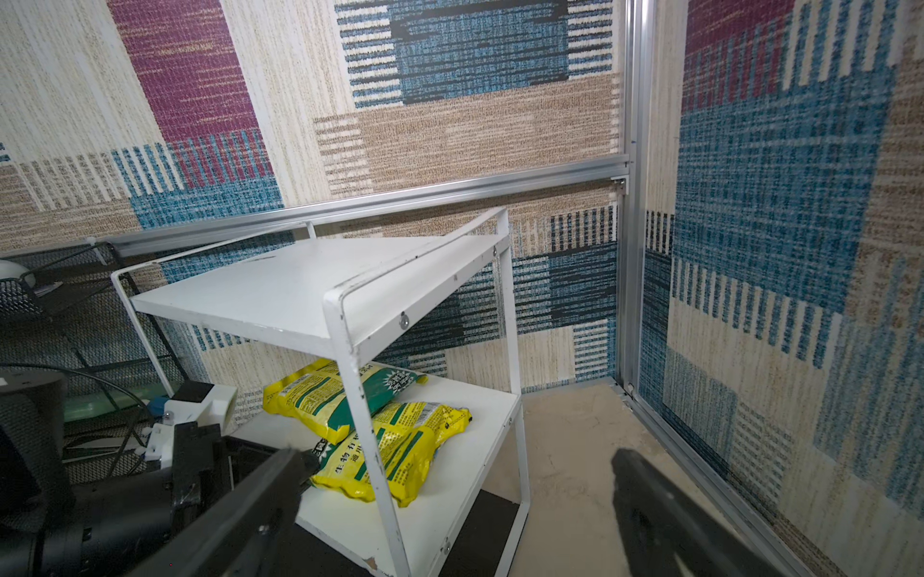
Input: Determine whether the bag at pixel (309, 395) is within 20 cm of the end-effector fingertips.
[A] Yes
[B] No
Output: B
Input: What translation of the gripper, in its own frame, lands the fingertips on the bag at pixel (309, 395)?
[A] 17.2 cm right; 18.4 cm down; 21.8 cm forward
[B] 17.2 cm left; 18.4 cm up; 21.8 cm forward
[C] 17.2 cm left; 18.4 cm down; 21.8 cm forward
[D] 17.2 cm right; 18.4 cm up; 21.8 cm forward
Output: C
